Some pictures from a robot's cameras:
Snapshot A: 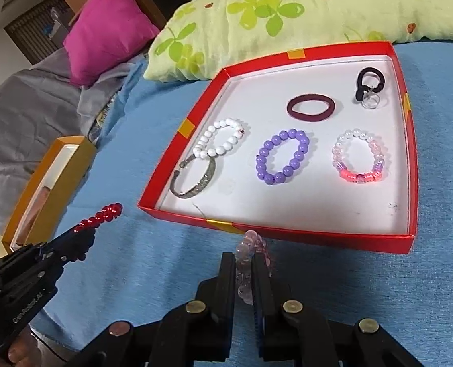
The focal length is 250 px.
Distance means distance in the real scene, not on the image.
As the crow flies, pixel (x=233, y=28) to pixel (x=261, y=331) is 45.6 centimetres.
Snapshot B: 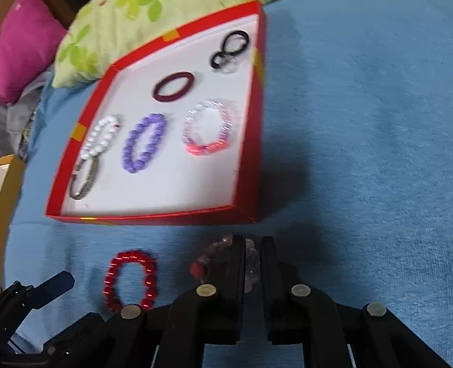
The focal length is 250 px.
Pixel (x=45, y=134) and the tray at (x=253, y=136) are 59.0 centimetres apart.
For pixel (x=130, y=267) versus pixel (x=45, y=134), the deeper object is pixel (x=45, y=134).
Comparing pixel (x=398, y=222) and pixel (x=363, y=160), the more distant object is pixel (x=363, y=160).
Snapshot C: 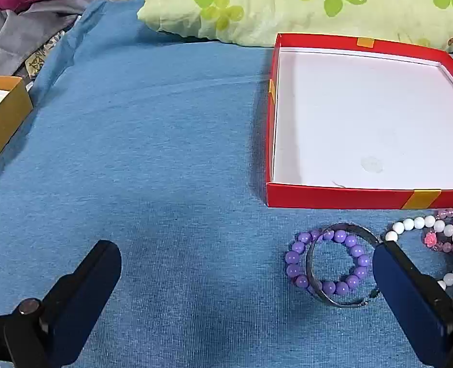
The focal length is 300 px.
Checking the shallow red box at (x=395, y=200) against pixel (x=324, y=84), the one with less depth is the shallow red box at (x=395, y=200).
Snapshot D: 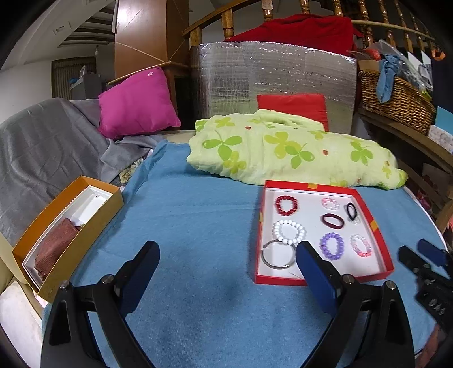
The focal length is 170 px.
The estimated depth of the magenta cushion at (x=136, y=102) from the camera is 61.4 centimetres.
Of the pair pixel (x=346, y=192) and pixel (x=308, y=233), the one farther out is pixel (x=346, y=192).
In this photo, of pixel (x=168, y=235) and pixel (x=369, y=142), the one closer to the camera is pixel (x=168, y=235).
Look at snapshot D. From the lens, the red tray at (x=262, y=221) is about 32.3 centimetres away.
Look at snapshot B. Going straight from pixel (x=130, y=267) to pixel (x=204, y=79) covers 19.0 centimetres.
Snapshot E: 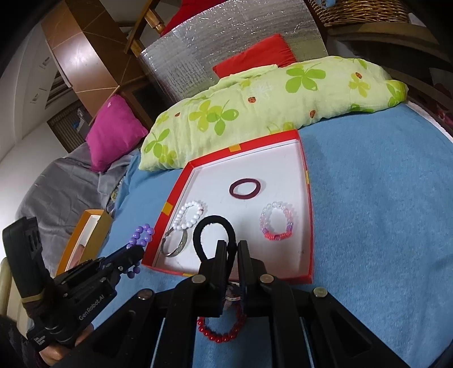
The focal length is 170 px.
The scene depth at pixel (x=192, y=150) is 44.0 centimetres.
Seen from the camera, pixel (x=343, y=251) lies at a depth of 15.4 centimetres.
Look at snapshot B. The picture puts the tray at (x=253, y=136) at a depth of 15.8 centimetres.
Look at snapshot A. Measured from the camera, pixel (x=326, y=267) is 15.6 centimetres away.
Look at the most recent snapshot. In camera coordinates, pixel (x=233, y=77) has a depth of 63.1 centimetres.
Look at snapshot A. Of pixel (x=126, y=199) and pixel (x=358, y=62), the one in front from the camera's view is pixel (x=358, y=62).
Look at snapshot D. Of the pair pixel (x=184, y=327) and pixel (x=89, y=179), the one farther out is pixel (x=89, y=179).
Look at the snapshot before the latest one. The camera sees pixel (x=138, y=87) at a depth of 62.2 centimetres.
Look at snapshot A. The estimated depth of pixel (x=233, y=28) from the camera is 38.3 centimetres.
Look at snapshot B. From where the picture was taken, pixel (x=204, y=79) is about 23.5 centimetres away.
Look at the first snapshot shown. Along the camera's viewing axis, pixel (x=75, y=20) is 80.3 centimetres out.
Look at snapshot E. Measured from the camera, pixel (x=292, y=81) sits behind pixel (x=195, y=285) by 22.5 centimetres.
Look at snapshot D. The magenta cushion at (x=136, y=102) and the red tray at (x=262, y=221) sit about 71.5 centimetres from each other.
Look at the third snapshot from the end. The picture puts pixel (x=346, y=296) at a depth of 18.0 centimetres.
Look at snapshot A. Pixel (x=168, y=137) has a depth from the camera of 39.0 centimetres.
